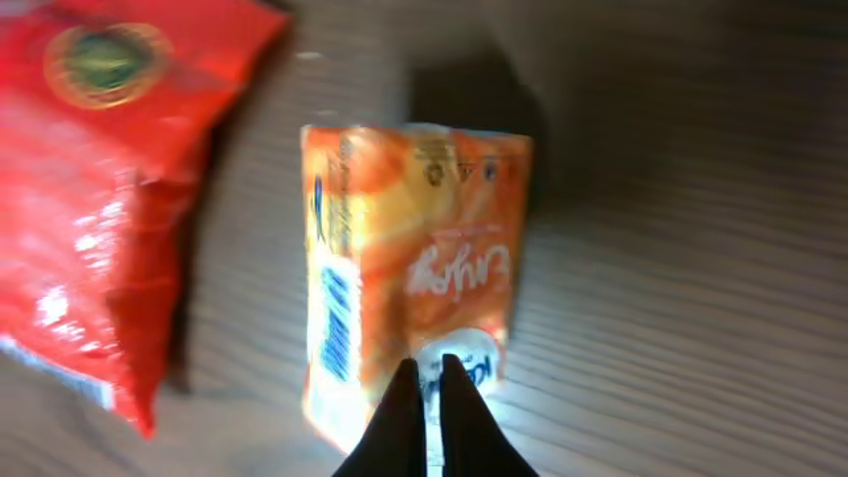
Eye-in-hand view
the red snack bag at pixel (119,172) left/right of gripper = left
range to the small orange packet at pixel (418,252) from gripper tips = 3 cm
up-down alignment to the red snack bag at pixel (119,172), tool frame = up: 4 cm
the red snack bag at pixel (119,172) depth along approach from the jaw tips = 4 cm
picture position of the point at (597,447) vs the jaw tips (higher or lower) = lower
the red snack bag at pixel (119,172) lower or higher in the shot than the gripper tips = higher
